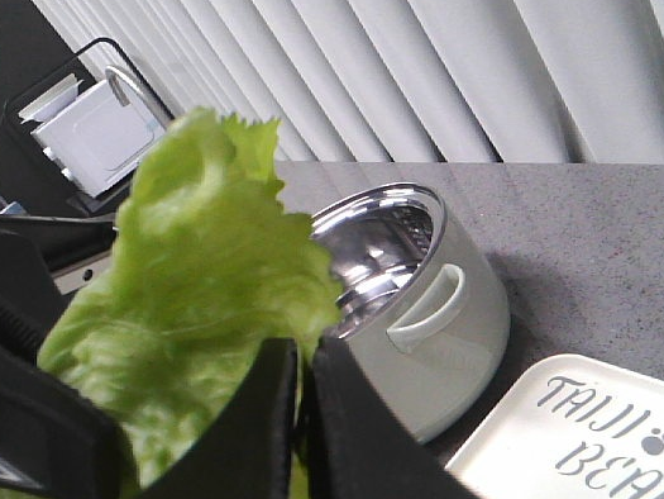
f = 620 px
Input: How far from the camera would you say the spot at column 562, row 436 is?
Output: 451 millimeters
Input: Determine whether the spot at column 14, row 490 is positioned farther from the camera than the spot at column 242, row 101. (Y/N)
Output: N
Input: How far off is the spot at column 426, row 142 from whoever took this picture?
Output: 964 millimeters
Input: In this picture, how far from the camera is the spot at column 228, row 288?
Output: 135 millimeters
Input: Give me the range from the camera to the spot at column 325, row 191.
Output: 1122 millimeters
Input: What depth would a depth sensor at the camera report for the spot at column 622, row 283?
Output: 542 millimeters
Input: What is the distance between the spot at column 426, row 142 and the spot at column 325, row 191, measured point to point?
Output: 231 millimeters
